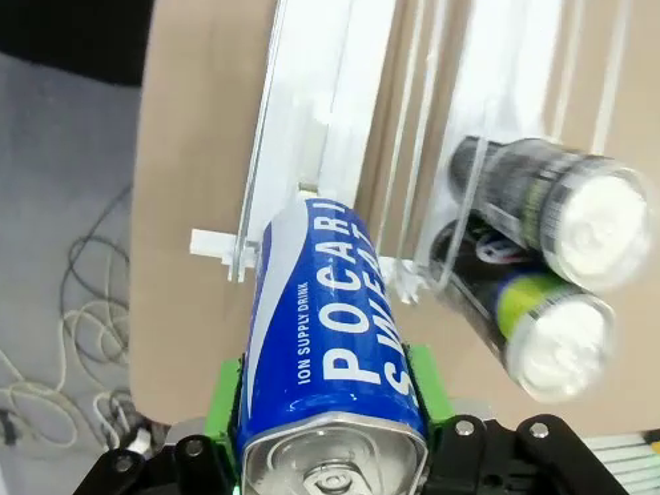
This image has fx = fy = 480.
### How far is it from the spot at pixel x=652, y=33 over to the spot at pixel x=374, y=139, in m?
0.250 meters

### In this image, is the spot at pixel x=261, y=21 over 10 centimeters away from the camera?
Yep

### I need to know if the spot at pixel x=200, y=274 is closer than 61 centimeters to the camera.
Yep

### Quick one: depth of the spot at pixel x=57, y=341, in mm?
1308 millimeters

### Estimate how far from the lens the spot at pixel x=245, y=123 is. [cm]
29.7 centimeters

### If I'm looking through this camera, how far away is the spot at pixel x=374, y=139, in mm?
308 millimeters

